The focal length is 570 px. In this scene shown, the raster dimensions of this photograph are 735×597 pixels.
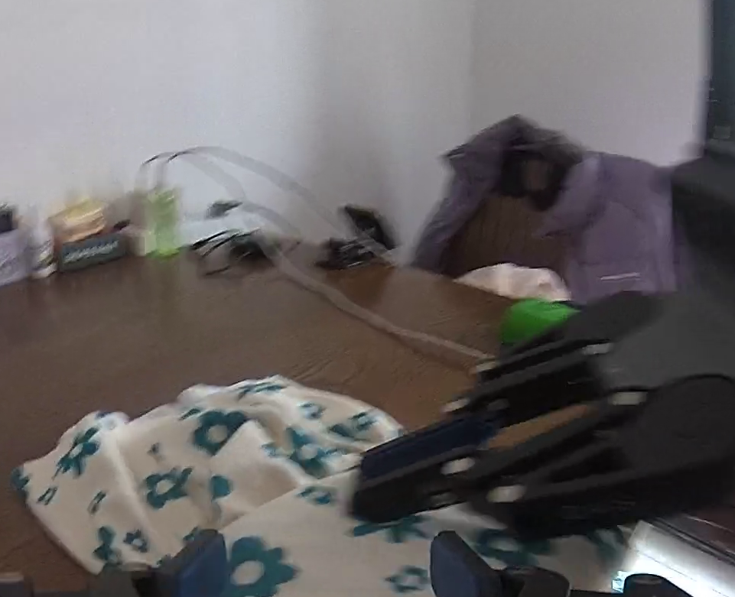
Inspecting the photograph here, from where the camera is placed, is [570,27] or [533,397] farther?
[570,27]

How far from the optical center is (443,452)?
188mm

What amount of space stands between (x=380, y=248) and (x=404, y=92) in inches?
25.58

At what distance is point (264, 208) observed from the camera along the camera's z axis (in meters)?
1.049

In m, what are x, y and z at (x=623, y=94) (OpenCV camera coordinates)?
(0.591, -0.498, 1.183)

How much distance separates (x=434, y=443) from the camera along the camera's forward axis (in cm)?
19.2

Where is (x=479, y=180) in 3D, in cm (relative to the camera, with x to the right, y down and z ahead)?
(21.5, -23.2, 108.2)

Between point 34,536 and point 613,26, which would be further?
point 613,26

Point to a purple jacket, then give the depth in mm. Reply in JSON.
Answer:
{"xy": [596, 215], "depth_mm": 916}

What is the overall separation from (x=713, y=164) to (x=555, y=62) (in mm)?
1265

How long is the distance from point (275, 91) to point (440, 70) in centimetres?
50.8

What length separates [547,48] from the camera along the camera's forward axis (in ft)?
4.152

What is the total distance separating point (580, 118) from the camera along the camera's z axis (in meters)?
1.266

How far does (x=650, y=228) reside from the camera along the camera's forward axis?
33.82 inches

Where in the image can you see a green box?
(535, 319)

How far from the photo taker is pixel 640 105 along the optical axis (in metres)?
1.165

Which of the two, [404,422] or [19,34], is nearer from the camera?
[404,422]

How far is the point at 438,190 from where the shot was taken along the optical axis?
56.53 inches

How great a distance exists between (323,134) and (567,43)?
0.649 metres
